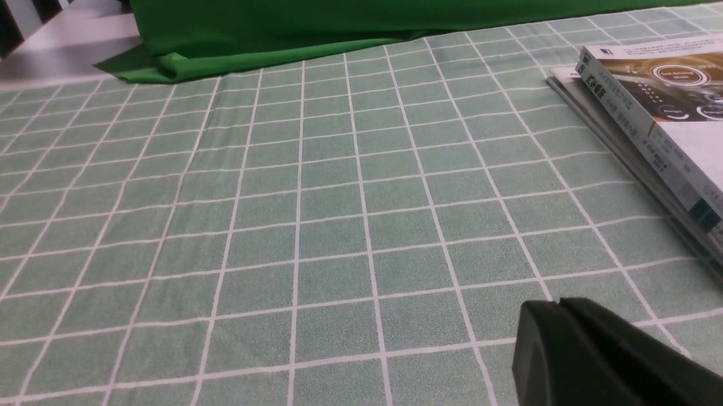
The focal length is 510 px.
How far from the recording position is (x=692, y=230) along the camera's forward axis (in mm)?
313

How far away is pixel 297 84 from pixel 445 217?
0.937 feet

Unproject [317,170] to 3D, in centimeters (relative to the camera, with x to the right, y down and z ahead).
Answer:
(-3.9, -3.3, 42.7)

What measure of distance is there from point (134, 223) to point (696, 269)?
0.39 meters

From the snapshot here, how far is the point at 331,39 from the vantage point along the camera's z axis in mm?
618

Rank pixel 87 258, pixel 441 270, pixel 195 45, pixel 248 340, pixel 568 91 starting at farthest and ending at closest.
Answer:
pixel 195 45 > pixel 568 91 > pixel 87 258 > pixel 441 270 > pixel 248 340

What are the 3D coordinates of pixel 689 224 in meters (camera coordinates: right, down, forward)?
(0.201, 0.010, 0.317)

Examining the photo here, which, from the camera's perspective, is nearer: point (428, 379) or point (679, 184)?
point (428, 379)

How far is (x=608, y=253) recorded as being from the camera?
0.31m

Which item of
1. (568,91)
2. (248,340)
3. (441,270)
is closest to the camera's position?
(248,340)

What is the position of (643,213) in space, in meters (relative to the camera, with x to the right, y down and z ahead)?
(0.183, 0.003, 0.336)

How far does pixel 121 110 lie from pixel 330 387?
0.44 m

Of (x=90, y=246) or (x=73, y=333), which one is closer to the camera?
(x=73, y=333)

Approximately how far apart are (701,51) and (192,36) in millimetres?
522

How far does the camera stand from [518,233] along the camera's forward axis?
1.104 ft

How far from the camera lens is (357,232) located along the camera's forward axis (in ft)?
1.17

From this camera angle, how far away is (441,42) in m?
0.61

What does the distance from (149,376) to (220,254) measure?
0.320 ft

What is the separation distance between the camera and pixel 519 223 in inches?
13.51

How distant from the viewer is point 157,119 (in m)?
0.54

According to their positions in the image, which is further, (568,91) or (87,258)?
(568,91)

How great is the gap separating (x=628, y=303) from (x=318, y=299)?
176mm

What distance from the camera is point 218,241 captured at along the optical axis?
1.211ft
